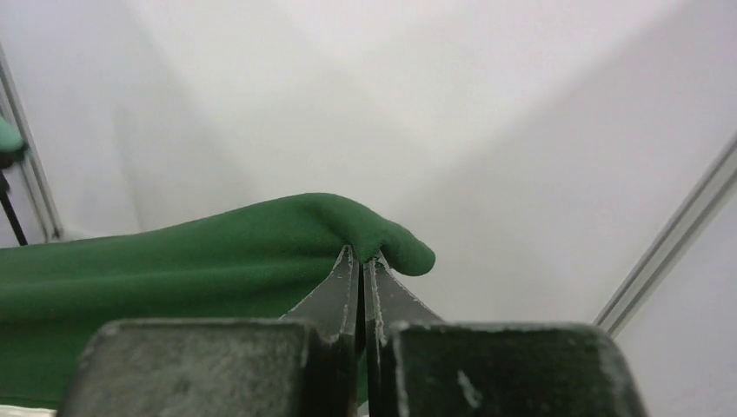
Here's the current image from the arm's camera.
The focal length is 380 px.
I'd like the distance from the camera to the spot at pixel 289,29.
0.563 meters
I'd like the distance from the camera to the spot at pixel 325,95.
0.599 meters
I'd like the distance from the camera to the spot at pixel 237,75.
0.615 meters
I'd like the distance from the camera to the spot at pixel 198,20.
0.586 meters
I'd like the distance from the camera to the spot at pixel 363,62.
0.562 meters
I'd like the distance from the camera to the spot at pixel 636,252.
0.599 meters
